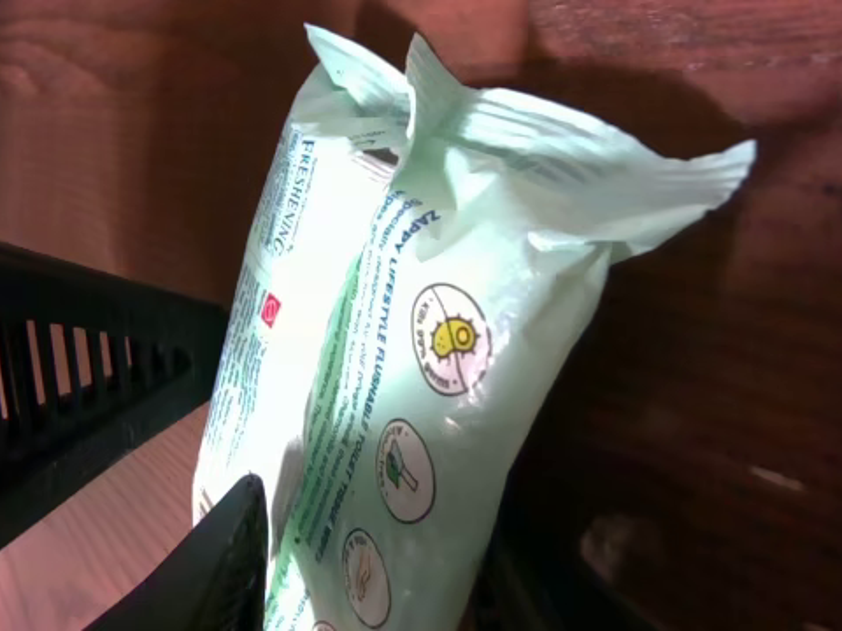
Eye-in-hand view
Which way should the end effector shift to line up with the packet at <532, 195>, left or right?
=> right
